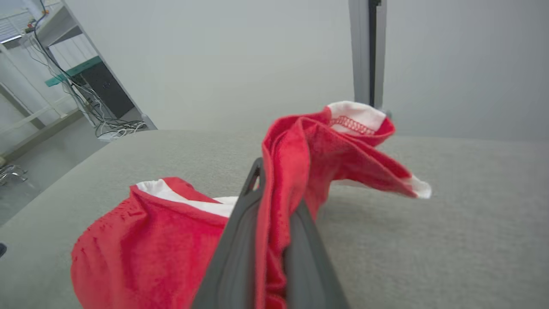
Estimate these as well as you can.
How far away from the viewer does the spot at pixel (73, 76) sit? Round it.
Roughly 140 cm from the viewpoint.
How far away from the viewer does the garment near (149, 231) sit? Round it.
Roughly 18 cm from the viewpoint.
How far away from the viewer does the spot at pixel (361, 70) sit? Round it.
Roughly 50 cm from the viewpoint.
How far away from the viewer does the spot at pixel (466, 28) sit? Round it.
Roughly 37 cm from the viewpoint.
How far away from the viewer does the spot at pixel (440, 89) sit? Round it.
Roughly 45 cm from the viewpoint.
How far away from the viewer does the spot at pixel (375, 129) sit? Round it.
Roughly 13 cm from the viewpoint.
